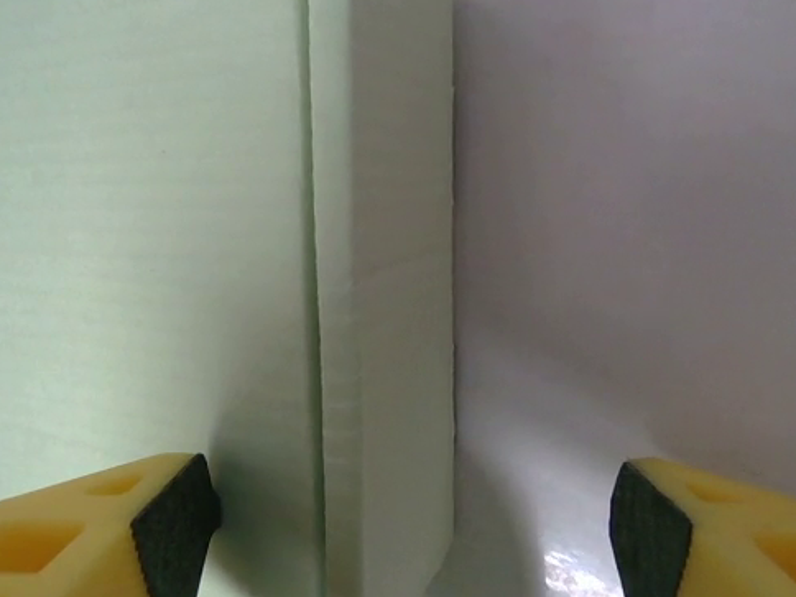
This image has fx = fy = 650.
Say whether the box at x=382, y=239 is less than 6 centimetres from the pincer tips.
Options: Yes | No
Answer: Yes
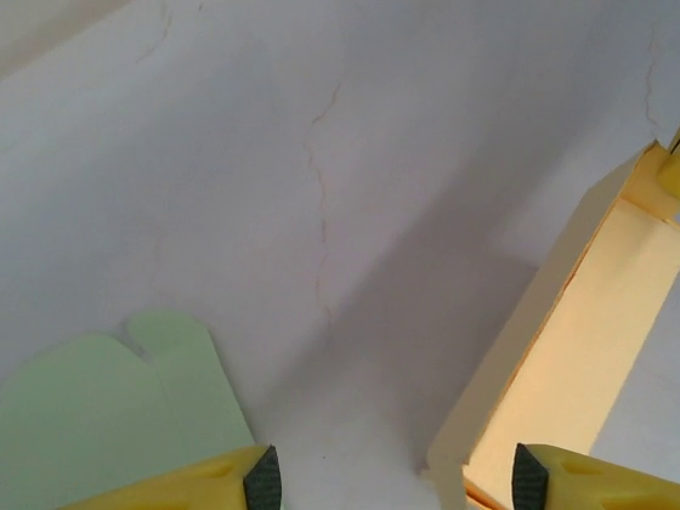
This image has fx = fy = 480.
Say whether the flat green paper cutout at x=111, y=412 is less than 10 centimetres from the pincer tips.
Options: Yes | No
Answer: No
